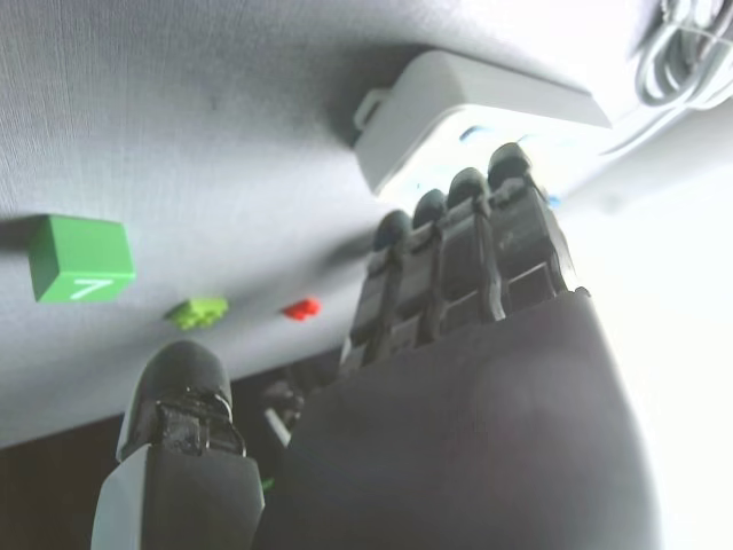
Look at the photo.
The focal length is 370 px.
Can you tell how far the surface at x=591, y=63 is from the camera? -> 242 millimetres
Can you tell how far the surface at x=225, y=133 is from the camera? -> 159 millimetres
Can you tell how far the surface at x=15, y=77 is from the camera? -> 103 millimetres
Can you tell how far the surface at x=135, y=374 is from the camera? -> 396 millimetres
